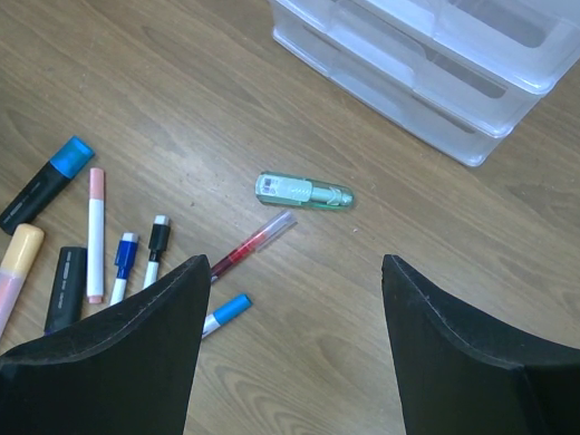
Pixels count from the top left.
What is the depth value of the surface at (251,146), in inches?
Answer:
Roughly 16.0 inches.
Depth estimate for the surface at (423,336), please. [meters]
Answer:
Around 0.093 meters.
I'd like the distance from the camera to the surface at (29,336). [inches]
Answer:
I'd say 15.5 inches.
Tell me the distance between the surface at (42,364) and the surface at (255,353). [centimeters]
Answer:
Around 31.9 centimeters.
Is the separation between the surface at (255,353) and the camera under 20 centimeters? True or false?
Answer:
False.
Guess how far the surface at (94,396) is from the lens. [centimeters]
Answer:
It's 7.3 centimeters away.
